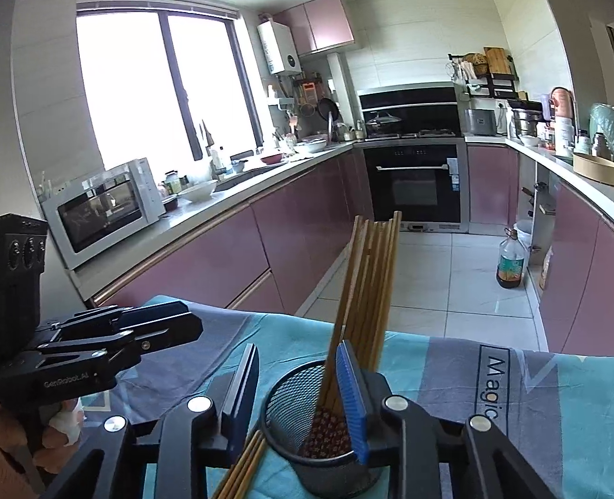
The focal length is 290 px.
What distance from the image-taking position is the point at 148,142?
1.294 metres

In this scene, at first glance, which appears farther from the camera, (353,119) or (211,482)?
(353,119)

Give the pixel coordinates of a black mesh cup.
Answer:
[333,480]

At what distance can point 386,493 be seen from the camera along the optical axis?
14.9 centimetres

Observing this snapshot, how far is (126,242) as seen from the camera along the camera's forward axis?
750mm

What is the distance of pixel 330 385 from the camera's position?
177mm

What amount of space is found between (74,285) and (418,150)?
2044mm

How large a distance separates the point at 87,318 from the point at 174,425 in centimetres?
14.9

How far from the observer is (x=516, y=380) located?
0.656 feet

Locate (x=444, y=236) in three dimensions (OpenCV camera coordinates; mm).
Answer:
(1046, -123, 1987)

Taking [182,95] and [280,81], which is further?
[280,81]

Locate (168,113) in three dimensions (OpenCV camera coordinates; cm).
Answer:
(-79.0, -81.5, 138.6)

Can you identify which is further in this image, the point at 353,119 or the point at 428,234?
the point at 353,119

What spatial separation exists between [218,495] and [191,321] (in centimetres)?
16.3

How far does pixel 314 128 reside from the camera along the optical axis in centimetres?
235.3

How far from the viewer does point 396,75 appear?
80.45 inches

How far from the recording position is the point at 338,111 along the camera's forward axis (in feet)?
7.748

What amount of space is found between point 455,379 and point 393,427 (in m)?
0.217

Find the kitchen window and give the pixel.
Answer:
(164, 90)
